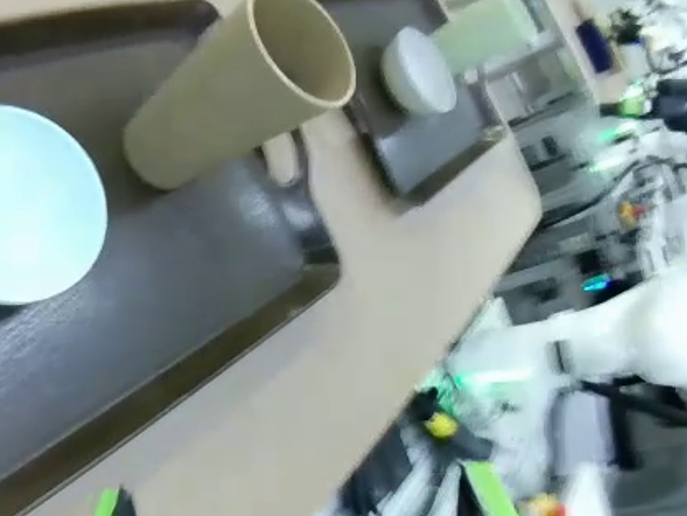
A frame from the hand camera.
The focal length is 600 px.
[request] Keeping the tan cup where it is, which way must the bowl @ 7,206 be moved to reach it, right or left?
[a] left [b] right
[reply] b
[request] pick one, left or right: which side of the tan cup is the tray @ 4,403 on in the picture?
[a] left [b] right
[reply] a
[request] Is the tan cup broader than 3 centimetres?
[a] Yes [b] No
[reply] a
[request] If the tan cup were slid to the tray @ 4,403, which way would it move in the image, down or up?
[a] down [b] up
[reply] a
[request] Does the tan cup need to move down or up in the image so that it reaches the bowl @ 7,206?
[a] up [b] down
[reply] b
